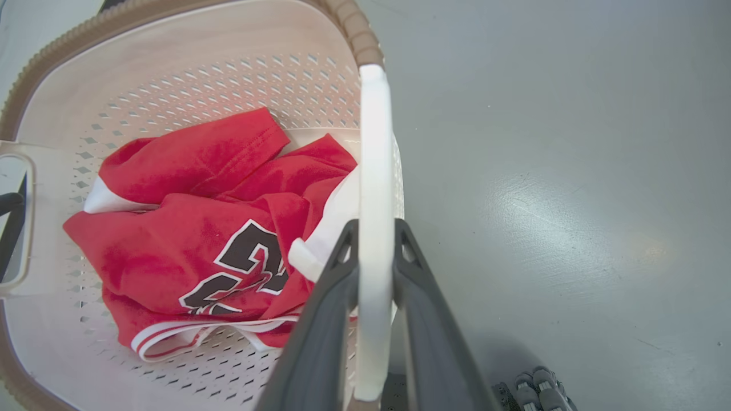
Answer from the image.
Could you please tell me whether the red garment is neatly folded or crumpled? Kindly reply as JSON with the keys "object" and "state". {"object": "red garment", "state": "crumpled"}
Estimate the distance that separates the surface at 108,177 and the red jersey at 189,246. Looks like 10cm.
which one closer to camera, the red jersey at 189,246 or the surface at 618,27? The red jersey at 189,246, I think.
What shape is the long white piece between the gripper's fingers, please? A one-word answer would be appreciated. Rectangular
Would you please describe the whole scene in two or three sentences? A pale plastic basket with a beige rim stands on the left, with red and white clothing inside it. The dark fingers of a gripper reach up from the bottom edge, on either side of a white strip at the basket's edge. The right side of the view is mostly a plain, smooth grey surface with a few scuffs.
